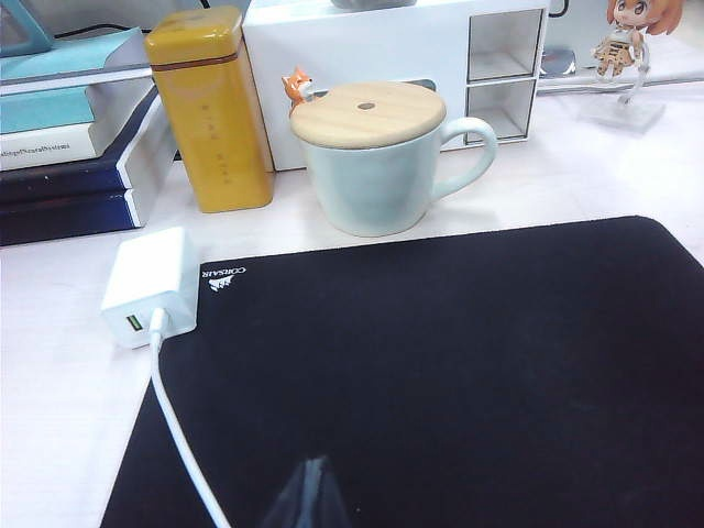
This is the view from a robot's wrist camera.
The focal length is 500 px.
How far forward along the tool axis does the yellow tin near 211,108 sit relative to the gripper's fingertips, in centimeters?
28.9
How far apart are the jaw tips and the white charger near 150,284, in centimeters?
22.3
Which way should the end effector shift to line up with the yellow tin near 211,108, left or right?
left
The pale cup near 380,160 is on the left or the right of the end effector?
right
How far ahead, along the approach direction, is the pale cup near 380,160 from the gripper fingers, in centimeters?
23.6
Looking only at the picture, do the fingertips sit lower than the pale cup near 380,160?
yes
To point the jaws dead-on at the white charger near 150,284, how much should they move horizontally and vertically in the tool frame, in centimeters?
left by 11.4, then down by 7.9
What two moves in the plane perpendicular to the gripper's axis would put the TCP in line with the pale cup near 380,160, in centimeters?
right by 1.7, then down by 2.6
